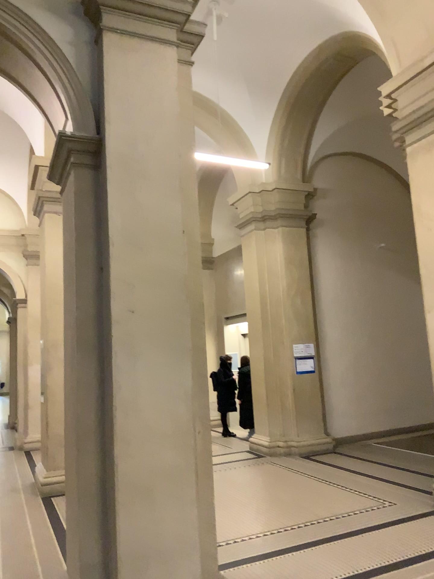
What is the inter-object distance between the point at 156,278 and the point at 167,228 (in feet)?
1.18

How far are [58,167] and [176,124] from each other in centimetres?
90

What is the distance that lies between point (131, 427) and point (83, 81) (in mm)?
2351

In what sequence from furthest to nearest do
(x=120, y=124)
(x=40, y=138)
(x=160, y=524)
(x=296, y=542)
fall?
(x=296, y=542) → (x=40, y=138) → (x=120, y=124) → (x=160, y=524)

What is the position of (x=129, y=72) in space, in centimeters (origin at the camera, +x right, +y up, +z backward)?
(-60, 144, -329)

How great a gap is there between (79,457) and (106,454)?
225mm

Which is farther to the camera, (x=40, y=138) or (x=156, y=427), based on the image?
(x=40, y=138)

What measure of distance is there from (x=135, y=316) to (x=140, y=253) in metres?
0.41

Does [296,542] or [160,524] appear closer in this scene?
[160,524]

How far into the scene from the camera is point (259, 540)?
425 centimetres

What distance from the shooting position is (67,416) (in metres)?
3.08

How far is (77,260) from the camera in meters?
3.26

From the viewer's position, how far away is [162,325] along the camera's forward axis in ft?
10.2

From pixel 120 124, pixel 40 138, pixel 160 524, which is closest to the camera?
pixel 160 524

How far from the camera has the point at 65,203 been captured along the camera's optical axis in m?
3.48

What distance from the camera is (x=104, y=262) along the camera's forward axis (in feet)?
10.2

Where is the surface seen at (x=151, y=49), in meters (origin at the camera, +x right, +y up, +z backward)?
(-0.46, 1.65, -3.40)

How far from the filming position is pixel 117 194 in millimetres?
3141

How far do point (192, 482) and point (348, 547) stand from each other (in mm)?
1867

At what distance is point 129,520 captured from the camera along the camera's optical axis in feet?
9.36

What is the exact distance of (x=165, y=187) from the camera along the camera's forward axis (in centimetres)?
328

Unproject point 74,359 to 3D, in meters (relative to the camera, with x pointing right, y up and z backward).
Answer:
(-0.93, -0.50, -3.15)
